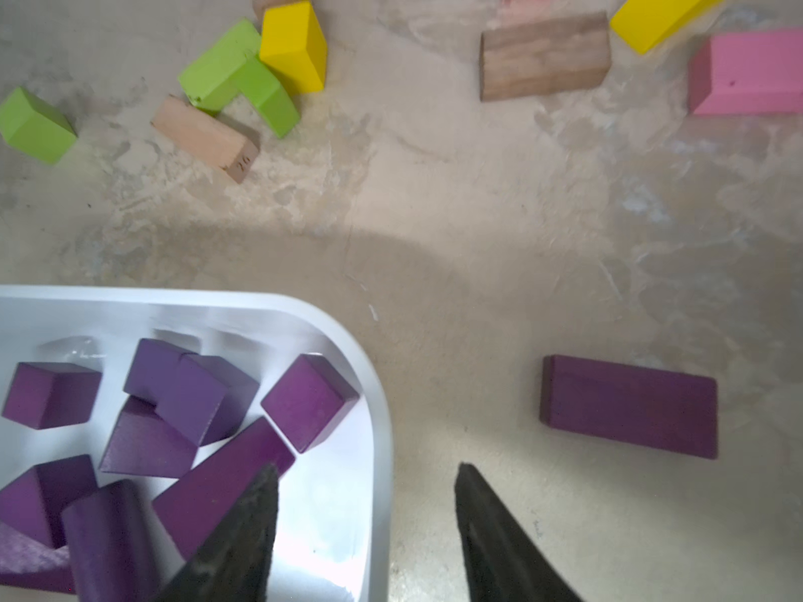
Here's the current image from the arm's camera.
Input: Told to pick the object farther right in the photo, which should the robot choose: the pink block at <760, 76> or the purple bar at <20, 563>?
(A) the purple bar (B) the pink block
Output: B
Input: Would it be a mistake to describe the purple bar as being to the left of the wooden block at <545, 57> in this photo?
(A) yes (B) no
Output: B
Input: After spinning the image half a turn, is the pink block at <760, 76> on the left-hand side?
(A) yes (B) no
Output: A
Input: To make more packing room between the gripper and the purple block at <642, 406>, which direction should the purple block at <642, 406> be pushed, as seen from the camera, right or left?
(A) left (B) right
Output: B
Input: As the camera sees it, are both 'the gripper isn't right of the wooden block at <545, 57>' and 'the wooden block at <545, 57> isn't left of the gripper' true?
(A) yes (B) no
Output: A
